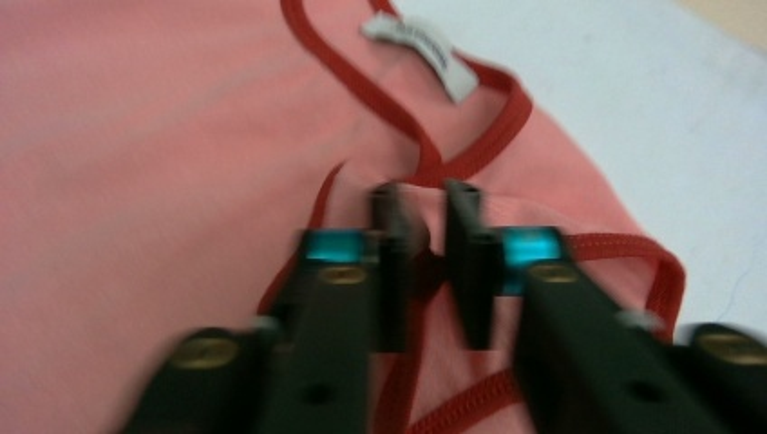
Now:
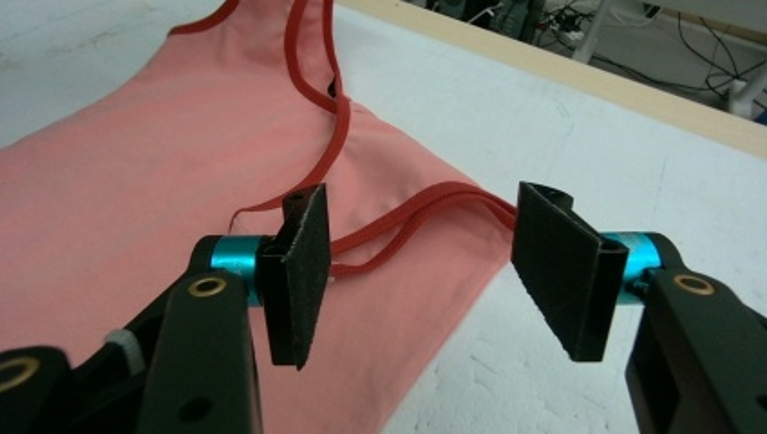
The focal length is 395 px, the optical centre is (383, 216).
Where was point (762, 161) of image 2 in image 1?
out of view
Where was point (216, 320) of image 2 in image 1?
on the gripper
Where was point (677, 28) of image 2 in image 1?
out of view
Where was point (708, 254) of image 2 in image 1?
out of view
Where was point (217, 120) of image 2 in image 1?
[132, 78]
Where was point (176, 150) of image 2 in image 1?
[43, 143]
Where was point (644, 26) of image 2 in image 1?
out of view
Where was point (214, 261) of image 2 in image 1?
on the gripper
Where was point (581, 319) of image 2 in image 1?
on the gripper
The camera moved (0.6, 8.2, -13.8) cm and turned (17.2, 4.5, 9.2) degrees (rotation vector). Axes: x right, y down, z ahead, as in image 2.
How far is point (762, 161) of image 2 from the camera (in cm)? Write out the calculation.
In image 1: out of view, so can't triangulate
Depth by eye ≈ 29.7 cm
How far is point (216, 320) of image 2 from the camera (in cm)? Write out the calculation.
In image 1: it moves with the camera, so can't triangulate
Depth by eye ≈ 6.1 cm
